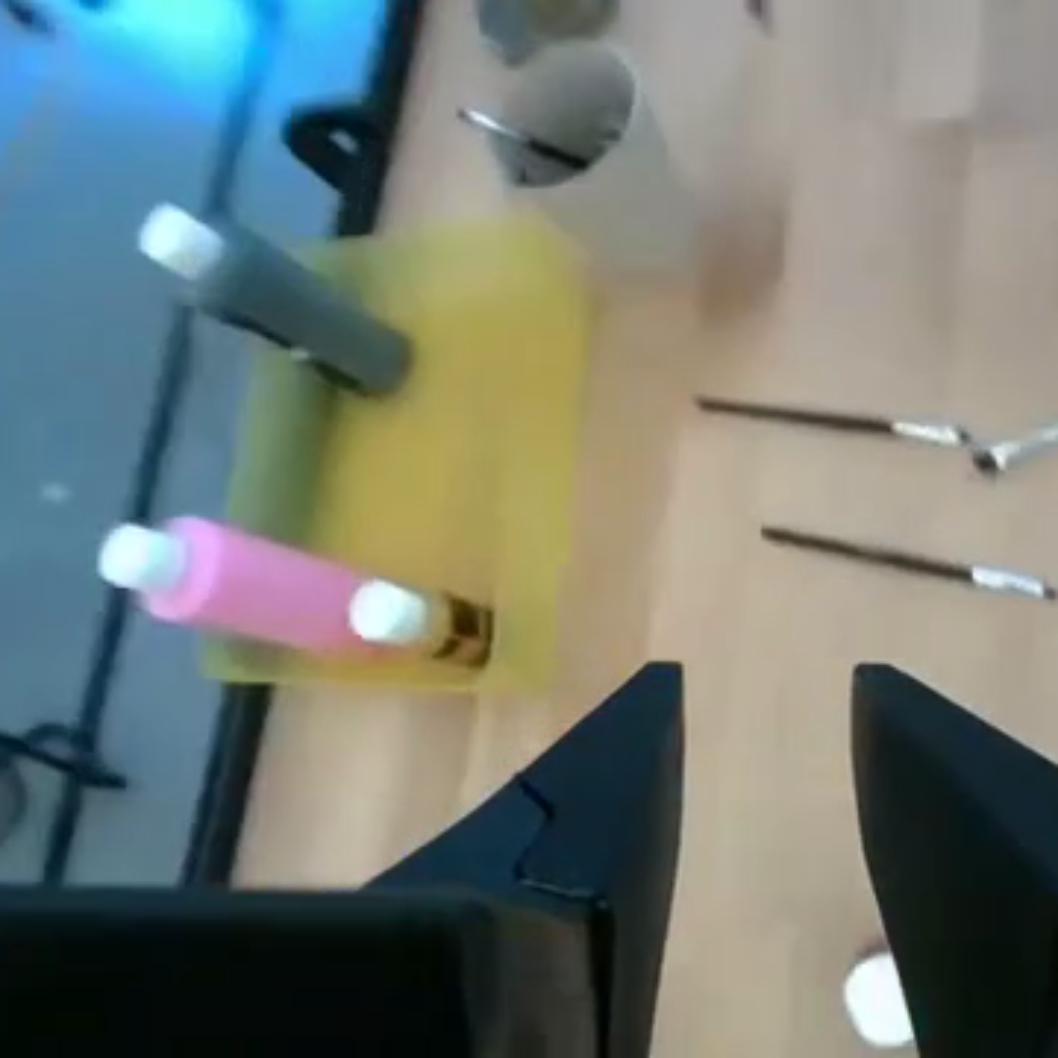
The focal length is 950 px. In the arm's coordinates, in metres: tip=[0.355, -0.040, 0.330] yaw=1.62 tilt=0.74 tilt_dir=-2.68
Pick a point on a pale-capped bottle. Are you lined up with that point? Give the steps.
Pale-capped bottle: pixel (871, 1003)
Going straight down, the gripper lands at: (969, 814)
Error right in the picture ≈ -0.031 m
Error up in the picture ≈ -0.065 m
Picture right, in the arm's axes = (cos(yaw), sin(yaw)) = (cos(1.62), sin(1.62)) = (-0.049, 0.999)
Picture up, in the arm's axes = (-sin(yaw), cos(yaw)) = (-0.999, -0.049)
Move = error right × picture right + error up × picture up = -0.031 × (-0.049, 0.999) + (-0.065) × (-0.999, -0.049) = (0.066, -0.028) m
Target = tip + move = (0.355, -0.040) + (0.066, -0.028) = (0.421, -0.068) m
Length of the move = √(0.066² + (-0.028)²) = 0.072 m
Lined up (within 0.02 m)? 0.072 ≥ 0.02, so no
